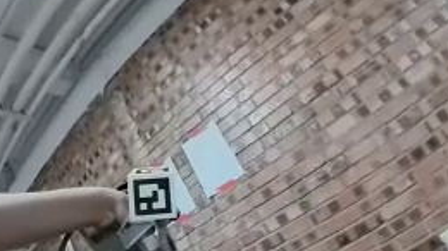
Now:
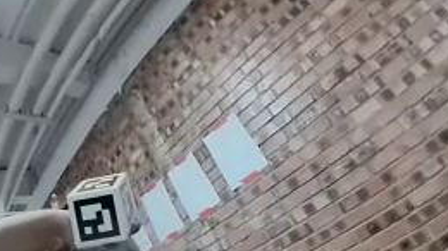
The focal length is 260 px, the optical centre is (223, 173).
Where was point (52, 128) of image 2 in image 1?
[31, 125]
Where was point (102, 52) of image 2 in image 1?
[86, 52]
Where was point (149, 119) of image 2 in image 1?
[129, 122]
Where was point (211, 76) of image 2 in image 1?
[193, 83]
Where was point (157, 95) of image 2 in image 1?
[139, 98]
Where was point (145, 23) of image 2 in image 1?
[131, 25]
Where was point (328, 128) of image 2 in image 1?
[304, 140]
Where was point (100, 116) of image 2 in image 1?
[81, 116]
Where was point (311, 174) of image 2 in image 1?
[285, 185]
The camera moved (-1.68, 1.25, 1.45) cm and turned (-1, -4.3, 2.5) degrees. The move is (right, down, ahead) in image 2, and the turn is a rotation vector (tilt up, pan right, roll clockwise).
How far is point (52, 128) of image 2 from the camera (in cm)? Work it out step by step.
Match in image 1: (31, 125)
Lens distortion: too large to triangulate
Depth by eye ≈ 211.7 cm
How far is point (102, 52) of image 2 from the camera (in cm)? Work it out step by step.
Match in image 1: (86, 52)
Lens distortion: too large to triangulate
Depth by eye ≈ 177.0 cm
